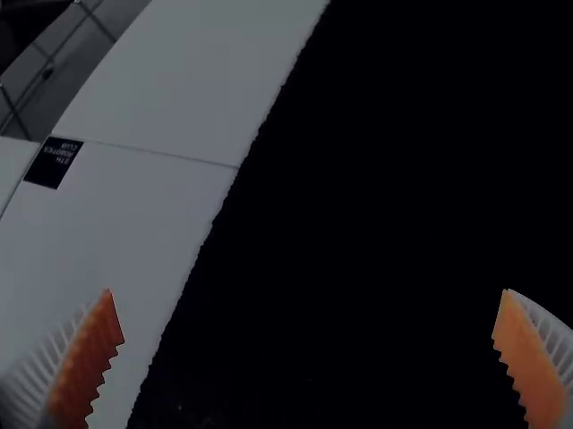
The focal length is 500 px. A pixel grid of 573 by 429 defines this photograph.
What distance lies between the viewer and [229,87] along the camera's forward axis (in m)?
0.376

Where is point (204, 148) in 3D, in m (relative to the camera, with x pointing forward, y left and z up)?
(0.346, 0.078, 0.054)

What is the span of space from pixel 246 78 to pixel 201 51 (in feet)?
0.206

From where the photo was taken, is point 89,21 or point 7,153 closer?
point 7,153

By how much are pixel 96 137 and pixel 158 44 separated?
11.7 centimetres

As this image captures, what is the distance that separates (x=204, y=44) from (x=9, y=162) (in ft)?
0.698

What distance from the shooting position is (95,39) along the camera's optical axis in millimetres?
1774

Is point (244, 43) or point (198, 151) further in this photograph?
point (244, 43)

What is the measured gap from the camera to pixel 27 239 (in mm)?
319

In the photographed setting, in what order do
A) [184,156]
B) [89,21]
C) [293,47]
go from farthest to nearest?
[89,21] > [293,47] > [184,156]

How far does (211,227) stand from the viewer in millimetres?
295

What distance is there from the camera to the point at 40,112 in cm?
158.4

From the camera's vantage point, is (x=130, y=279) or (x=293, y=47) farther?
(x=293, y=47)

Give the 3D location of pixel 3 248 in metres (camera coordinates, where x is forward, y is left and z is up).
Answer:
(0.317, 0.246, -0.020)

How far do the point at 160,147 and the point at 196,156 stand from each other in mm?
34

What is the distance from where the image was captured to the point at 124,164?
13.64 inches

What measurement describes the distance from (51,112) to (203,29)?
1.470 m

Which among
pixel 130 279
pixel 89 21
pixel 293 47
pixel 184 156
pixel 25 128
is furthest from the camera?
pixel 89 21

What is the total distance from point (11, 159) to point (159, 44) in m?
0.180

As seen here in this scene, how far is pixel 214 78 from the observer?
0.384 meters

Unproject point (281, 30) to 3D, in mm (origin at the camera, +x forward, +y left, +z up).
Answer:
(407, 27, 171)

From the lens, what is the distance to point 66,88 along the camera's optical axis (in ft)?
5.345

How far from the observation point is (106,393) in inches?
9.76
